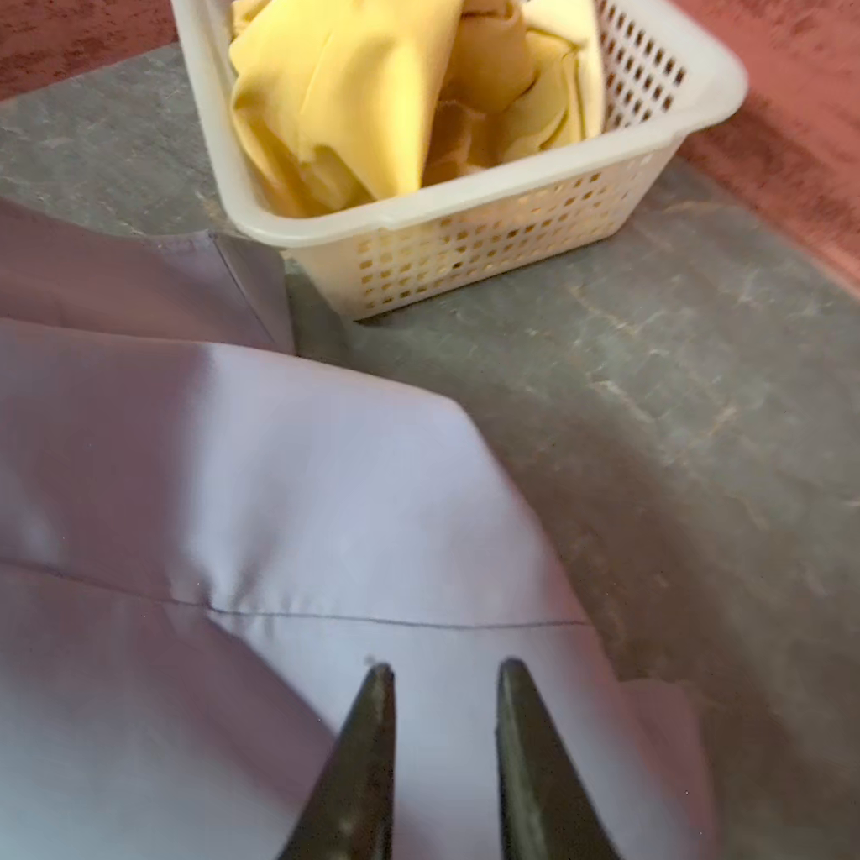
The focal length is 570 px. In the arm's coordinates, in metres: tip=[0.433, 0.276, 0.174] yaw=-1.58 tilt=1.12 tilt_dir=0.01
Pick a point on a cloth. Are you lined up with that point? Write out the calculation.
Cloth: pixel (405, 83)
Going straight down, the gripper lands at: (454, 784)
Gap right in the image ≈ -0.017 m
Gap up in the image ≈ 0.225 m
Image right, in the arm's axes = (cos(yaw), sin(yaw)) = (cos(-1.58), sin(-1.58)) = (-0.009, -1.000)
Image up, in the arm's axes = (-sin(yaw), cos(yaw)) = (1.000, -0.009)
Move = gap right * image right + gap up * image up = -0.017 * (-0.009, -1.000) + 0.225 * (1.000, -0.009) = (0.225, 0.015) m
Target = tip + move = (0.433, 0.276) + (0.225, 0.015) = (0.658, 0.291) m
Length of the move = sqrt(0.225^2 + 0.015^2) = 0.225 m
Lined up (within 0.02 m)? 0.225 >= 0.02, so no
